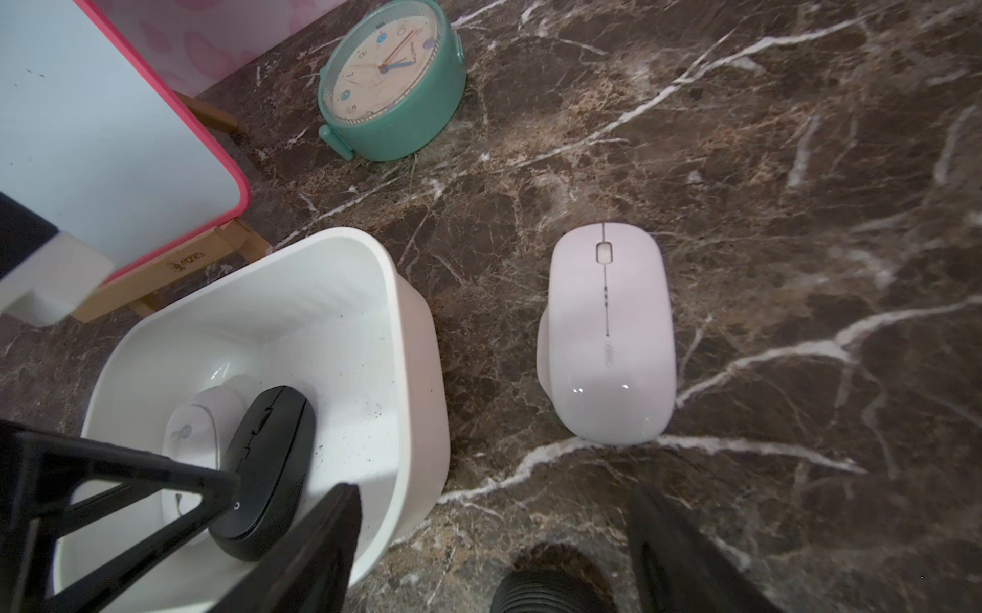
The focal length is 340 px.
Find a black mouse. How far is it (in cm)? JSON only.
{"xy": [271, 448], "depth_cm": 21.6}
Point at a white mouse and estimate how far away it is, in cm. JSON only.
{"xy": [605, 367], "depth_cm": 15.7}
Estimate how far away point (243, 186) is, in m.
0.250
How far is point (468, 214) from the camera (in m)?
0.250
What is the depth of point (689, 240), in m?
0.190
